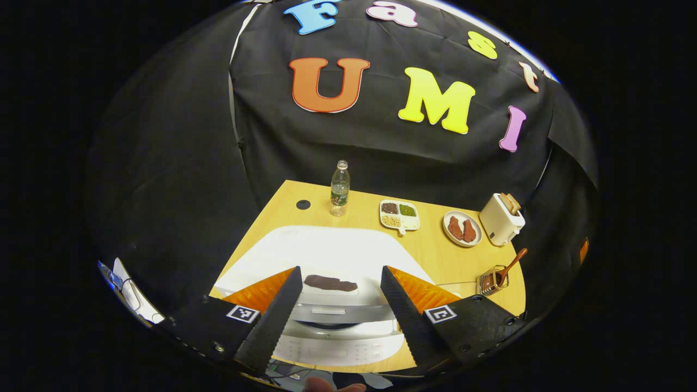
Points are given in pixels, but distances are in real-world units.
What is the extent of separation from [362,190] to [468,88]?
30.15 inches

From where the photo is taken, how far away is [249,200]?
88.3 cm

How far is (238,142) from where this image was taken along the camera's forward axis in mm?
682

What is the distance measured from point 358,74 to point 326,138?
33.7 centimetres

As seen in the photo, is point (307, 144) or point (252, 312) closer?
point (252, 312)

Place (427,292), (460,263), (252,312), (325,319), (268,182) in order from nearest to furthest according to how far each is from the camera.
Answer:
(252,312) < (427,292) < (325,319) < (460,263) < (268,182)

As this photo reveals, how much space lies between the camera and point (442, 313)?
0.203 ft

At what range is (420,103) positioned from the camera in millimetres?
559

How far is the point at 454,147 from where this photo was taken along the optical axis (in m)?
0.64

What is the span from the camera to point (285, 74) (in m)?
0.50

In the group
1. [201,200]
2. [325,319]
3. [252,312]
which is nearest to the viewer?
[252,312]

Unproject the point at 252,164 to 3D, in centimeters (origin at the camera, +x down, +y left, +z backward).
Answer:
(-19.5, 48.5, -77.9)

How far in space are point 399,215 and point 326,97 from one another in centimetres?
59.4

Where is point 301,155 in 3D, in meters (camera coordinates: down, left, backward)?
(-0.216, 0.205, -0.742)

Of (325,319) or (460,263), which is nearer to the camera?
(325,319)

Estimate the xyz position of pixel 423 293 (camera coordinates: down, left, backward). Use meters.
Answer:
(0.077, -0.054, -0.097)

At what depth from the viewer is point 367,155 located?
2.382ft

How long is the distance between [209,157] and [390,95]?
0.81 m

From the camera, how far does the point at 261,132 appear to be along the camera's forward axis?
67.4cm

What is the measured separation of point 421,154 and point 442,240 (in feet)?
1.36

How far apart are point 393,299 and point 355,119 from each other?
2.266ft

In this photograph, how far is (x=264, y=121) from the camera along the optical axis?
24.87 inches

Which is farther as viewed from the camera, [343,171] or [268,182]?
[268,182]
